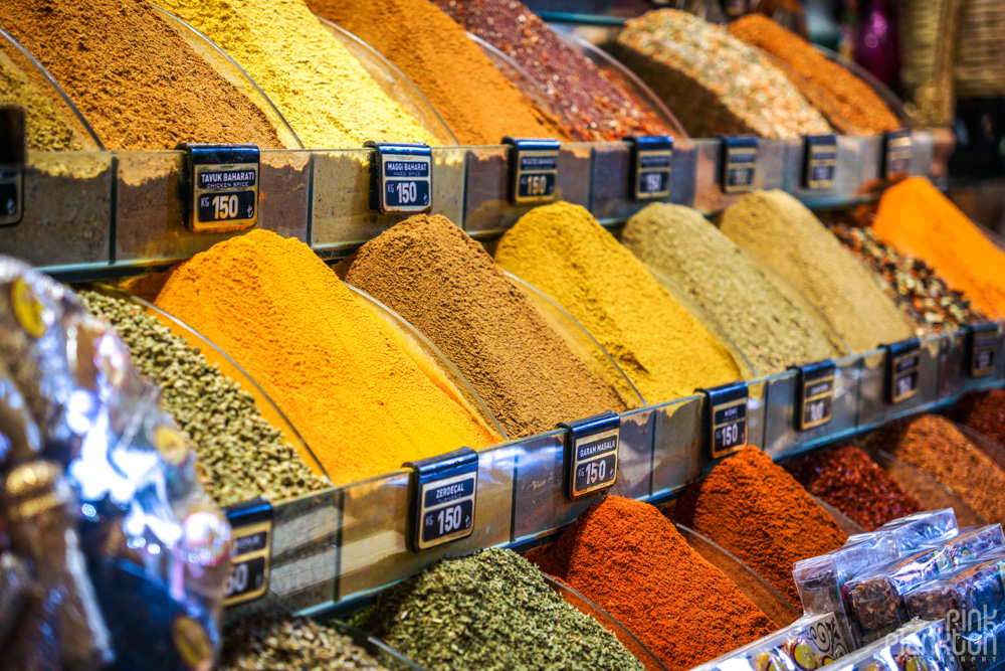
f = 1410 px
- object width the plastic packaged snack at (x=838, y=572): 0.11 metres
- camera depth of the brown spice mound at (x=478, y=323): 1.72 metres
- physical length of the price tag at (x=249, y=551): 0.09 metres
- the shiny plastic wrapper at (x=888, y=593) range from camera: 1.56 metres
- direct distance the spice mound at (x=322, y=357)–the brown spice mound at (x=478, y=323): 0.25 metres
